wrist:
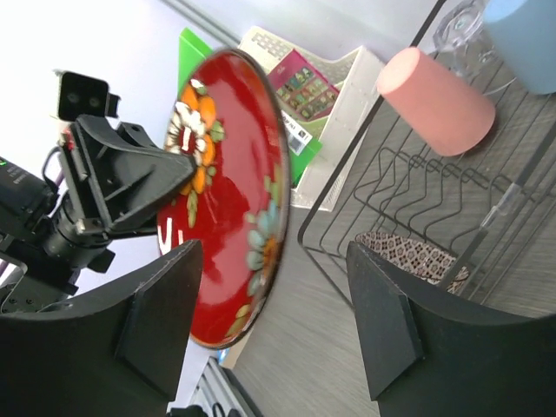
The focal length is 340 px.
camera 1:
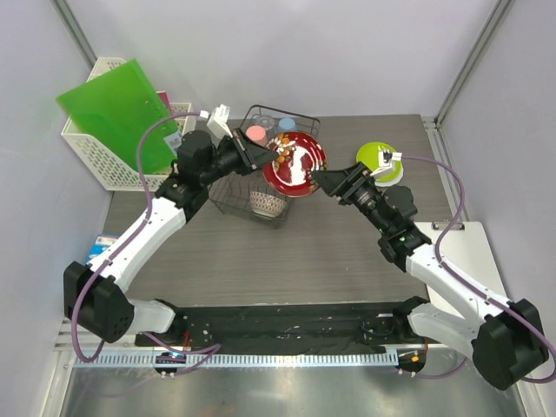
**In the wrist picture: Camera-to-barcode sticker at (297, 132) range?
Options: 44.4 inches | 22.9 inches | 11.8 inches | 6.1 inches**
22.9 inches

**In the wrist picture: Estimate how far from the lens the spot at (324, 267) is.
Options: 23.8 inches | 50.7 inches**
23.8 inches

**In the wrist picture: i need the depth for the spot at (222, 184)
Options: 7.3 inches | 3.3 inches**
7.3 inches

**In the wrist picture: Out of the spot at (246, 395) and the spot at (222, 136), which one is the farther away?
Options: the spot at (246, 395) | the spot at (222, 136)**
the spot at (246, 395)

